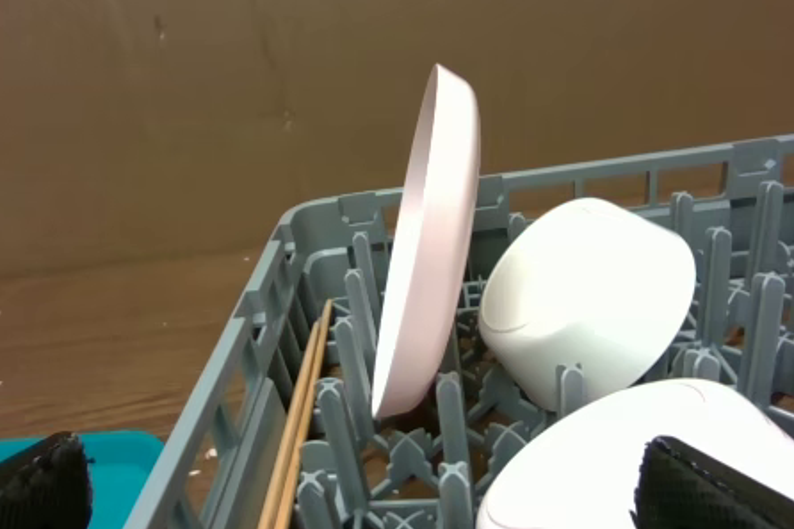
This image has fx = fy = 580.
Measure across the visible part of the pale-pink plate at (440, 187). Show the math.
Real size ≈ 14.7 cm
Edge pixels: (401, 413), (460, 79)
Size in pixels = sqrt((460 - 401)^2 + (413 - 79)^2) = 339 px
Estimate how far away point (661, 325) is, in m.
0.26
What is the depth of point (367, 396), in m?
0.32
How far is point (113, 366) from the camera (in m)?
0.49
